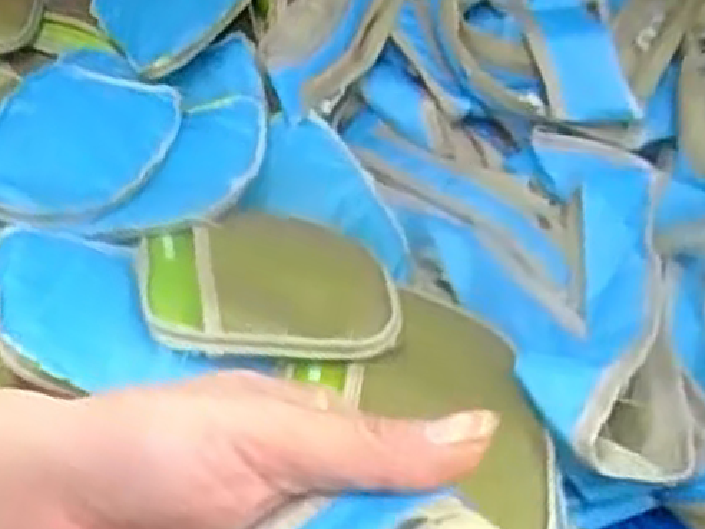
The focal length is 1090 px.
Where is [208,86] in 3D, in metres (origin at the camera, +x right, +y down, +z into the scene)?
(-0.106, -0.132, 0.804)

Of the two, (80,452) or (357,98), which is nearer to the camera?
(80,452)

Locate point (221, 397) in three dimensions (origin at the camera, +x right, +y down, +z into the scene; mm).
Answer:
(-37, 37, 313)

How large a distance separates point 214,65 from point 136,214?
0.624 ft

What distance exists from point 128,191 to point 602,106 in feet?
1.092

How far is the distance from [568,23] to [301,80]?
205 millimetres

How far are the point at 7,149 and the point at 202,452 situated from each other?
1.605ft

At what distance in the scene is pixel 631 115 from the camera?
78.7cm

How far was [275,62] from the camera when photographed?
30.59 inches

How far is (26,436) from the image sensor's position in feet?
1.017

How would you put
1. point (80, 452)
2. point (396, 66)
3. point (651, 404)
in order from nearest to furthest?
point (80, 452)
point (651, 404)
point (396, 66)

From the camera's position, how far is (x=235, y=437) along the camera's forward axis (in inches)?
11.91

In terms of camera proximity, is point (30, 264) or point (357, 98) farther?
point (357, 98)

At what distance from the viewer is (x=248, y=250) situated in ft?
2.023

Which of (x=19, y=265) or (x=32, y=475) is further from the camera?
(x=19, y=265)

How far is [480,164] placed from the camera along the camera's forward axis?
2.602 feet

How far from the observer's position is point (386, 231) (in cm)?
69.6

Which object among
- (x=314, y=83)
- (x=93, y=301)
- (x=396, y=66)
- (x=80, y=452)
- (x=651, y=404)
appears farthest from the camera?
(x=396, y=66)

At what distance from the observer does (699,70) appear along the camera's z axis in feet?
2.752

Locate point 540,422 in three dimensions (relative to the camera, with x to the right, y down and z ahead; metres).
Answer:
(0.090, 0.075, 0.578)

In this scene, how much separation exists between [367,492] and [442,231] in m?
0.418

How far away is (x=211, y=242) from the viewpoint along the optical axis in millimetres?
625

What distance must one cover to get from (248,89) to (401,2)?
13.8 cm
